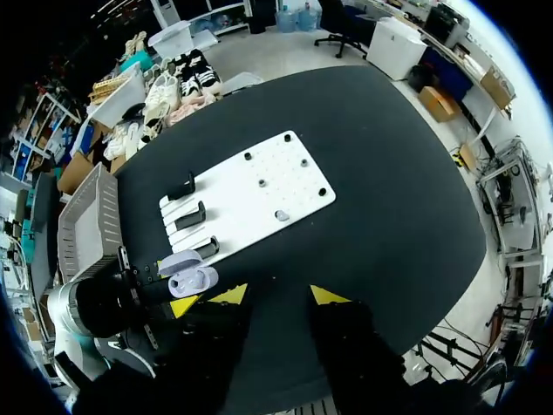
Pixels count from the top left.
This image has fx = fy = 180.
Could you estimate how far the spot at pixel (237, 192) is from the camera?

~12.2 inches.

Say which is more distant from the camera: the spot at pixel (337, 98) or the spot at pixel (182, 289).

The spot at pixel (337, 98).

Depth of the spot at pixel (261, 342) from the viewer?

~9.8 inches.

Depth reading at the spot at pixel (254, 122)?

~14.0 inches.

How far off is the spot at pixel (298, 166) from whoever took this picture?

~12.3 inches.

Quick one: depth of the spot at pixel (430, 158)?

~12.3 inches.

